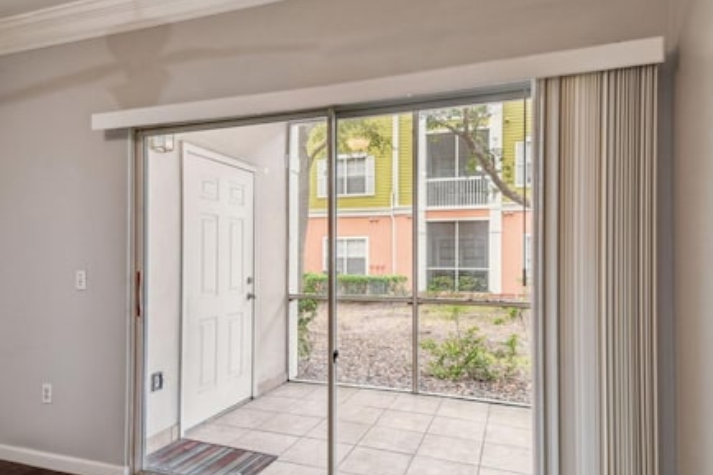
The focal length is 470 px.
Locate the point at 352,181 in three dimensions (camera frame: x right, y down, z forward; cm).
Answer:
(-3, -36, 309)

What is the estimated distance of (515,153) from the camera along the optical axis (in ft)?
10.9

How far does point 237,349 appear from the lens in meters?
3.40

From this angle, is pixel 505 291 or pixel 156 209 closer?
pixel 156 209

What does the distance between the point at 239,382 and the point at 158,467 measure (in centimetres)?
81

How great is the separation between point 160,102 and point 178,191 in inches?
25.0

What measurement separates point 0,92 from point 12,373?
1.79 m

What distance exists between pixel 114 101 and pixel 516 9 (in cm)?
221

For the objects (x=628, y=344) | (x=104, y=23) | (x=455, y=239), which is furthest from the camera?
(x=455, y=239)

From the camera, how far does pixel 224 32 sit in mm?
2510

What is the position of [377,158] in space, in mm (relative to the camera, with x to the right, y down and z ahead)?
(142, -567, 3434)

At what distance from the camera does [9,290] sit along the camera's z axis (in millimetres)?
2915

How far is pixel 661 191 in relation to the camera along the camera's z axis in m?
1.83

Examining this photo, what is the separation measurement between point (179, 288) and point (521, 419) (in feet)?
8.71

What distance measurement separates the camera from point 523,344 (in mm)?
3730

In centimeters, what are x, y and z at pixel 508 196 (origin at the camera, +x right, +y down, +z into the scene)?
(111, -30, 351)

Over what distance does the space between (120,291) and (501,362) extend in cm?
288

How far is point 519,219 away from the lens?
3.52 m

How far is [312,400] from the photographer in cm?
334

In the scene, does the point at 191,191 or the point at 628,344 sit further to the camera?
the point at 191,191

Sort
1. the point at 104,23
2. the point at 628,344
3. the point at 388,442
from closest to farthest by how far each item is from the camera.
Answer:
the point at 628,344 → the point at 104,23 → the point at 388,442

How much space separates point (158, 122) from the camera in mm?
2529

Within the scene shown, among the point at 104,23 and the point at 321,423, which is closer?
the point at 104,23
